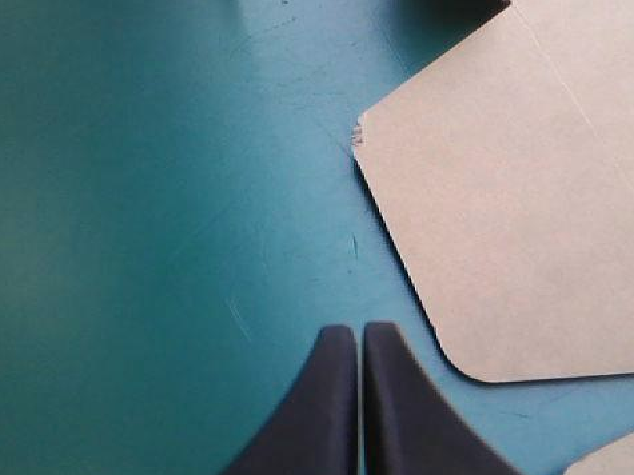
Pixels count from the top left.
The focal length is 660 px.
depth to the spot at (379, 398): 9.1 cm
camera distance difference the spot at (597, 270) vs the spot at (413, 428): 17.0 cm
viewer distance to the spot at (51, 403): 24.2 cm
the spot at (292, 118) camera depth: 28.8 cm
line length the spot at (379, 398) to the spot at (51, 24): 28.8 cm
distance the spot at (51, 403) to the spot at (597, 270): 20.6 cm
